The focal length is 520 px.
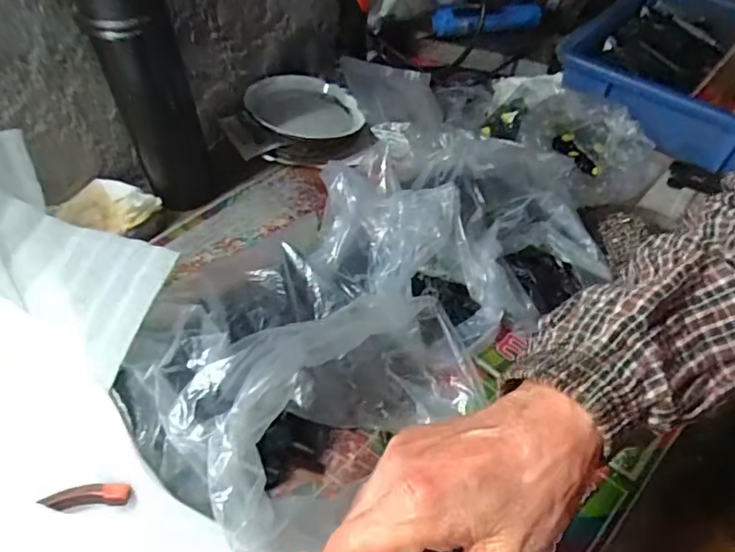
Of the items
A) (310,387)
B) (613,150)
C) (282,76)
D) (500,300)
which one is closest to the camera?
(310,387)

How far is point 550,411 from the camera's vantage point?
21.8 cm

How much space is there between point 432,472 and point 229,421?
0.128 m

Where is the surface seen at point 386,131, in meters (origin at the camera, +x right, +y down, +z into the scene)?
(0.021, -0.162, 0.587)

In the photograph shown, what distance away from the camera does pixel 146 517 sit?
34.3 cm

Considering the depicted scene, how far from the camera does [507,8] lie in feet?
2.436

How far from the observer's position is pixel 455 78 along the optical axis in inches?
27.07

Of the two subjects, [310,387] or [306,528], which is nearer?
[306,528]

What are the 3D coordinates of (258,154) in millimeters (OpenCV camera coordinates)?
(-125, -138, 597)

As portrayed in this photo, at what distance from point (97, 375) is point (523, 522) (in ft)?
1.004

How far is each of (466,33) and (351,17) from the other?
0.162 metres

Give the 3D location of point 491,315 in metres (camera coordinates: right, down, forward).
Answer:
(0.106, 0.034, 0.450)

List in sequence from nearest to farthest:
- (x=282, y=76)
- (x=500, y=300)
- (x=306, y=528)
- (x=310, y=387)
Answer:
(x=306, y=528), (x=310, y=387), (x=500, y=300), (x=282, y=76)

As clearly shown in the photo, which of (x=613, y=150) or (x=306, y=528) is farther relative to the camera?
(x=613, y=150)

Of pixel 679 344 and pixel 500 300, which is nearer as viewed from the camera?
pixel 679 344

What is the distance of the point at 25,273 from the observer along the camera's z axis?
40.4 centimetres

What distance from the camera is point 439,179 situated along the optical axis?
19.34 inches

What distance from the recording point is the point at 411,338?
1.377 ft

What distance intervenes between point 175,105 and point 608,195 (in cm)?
44.9

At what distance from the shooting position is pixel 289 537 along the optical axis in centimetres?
30.6

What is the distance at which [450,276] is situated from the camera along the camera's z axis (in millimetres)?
470

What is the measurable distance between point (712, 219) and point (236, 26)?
53.1cm

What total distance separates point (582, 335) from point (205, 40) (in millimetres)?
522
